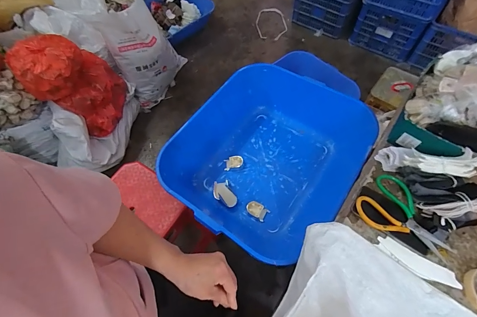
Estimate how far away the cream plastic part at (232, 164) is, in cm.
95.9
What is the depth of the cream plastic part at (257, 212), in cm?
85.9
